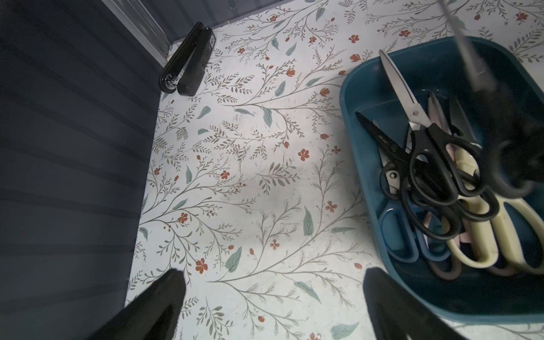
end effector line-up move for the black stapler-like bar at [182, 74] (centimetres): 18.2 left, then 7.3 up
the black stapler-like bar along-axis offset from the gripper tips (centimetres): 36.4
